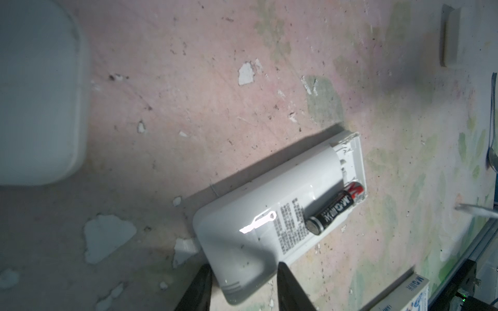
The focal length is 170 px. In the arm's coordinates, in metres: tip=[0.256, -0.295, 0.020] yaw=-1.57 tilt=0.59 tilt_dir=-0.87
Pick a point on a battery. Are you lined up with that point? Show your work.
Battery: pixel (348, 196)
Spot straight below the gripper: (240, 271)
Gap right in the picture ≈ 0.068 m
Gap up in the picture ≈ 0.034 m
Picture right, in the arm's axes = (cos(yaw), sin(yaw)) = (cos(-1.57), sin(-1.57)) = (0.001, -1.000)
Picture up, in the arm's axes = (-sin(yaw), cos(yaw)) = (1.000, 0.001)
Move = gap right * picture right + gap up * picture up = 0.068 * (0.001, -1.000) + 0.034 * (1.000, 0.001) = (0.034, -0.068) m
Target = tip + move = (0.256, -0.295) + (0.034, -0.068) = (0.290, -0.363) m
Distance to move = sqrt(0.034^2 + (-0.068)^2) = 0.076 m
Lined up (within 0.02 m)? 0.076 >= 0.02, so no
